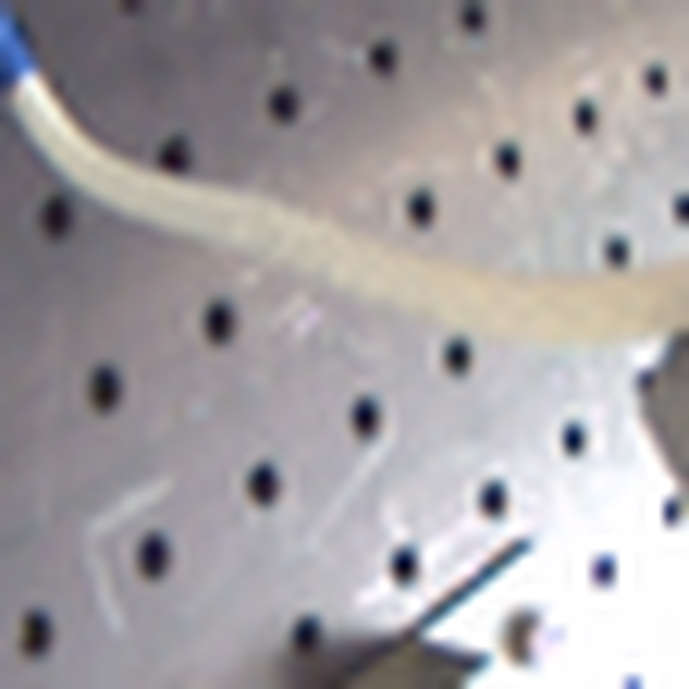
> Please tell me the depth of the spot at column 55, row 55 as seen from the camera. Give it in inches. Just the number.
8.7
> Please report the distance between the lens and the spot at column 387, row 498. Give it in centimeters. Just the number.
25.6
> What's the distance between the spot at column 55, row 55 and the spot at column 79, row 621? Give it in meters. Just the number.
0.074
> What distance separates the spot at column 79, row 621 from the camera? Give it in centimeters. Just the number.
22.2
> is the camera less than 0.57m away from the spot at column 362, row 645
yes
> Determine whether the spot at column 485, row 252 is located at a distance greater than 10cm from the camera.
yes
